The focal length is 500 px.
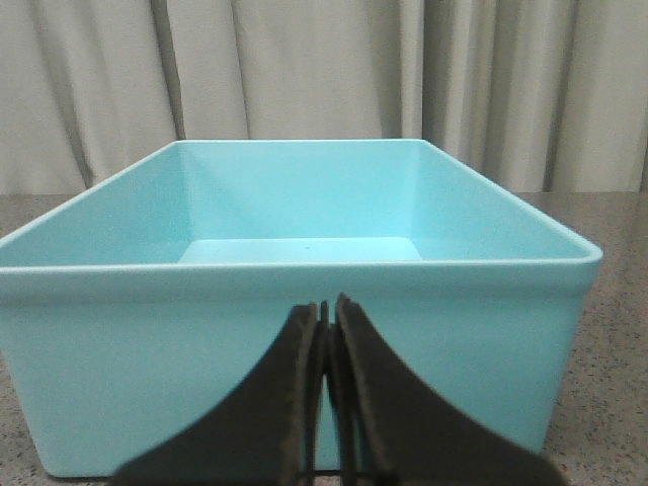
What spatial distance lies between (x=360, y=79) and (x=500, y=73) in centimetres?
19.8

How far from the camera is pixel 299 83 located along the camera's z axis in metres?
0.65

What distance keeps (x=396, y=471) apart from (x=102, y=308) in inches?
6.01

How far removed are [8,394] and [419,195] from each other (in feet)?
1.11

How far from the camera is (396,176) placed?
479mm

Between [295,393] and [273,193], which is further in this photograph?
[273,193]

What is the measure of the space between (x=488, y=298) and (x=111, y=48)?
1.921ft

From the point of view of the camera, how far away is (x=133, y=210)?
1.131 ft

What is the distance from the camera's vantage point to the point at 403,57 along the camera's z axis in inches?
24.96

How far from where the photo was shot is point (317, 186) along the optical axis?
0.48 meters

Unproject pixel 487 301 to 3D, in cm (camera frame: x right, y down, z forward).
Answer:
(6.0, 3.0, 18.3)

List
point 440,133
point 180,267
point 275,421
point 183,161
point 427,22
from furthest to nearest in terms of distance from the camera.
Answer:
point 440,133, point 427,22, point 183,161, point 180,267, point 275,421

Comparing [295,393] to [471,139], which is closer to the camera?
[295,393]

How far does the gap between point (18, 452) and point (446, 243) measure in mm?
285

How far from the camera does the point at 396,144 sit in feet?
1.54

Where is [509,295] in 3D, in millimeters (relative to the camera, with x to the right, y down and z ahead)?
(67, 27, 182)

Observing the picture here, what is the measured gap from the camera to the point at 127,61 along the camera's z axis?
2.019 feet

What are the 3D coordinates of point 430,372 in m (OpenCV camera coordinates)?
(0.041, 0.059, 0.195)

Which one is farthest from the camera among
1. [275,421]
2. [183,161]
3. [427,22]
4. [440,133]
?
[440,133]

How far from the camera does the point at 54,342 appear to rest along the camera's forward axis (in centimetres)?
18.6

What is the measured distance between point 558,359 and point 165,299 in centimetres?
15.2

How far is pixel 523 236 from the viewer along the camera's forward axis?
23.8 cm

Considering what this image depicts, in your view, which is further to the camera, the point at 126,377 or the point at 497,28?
the point at 497,28
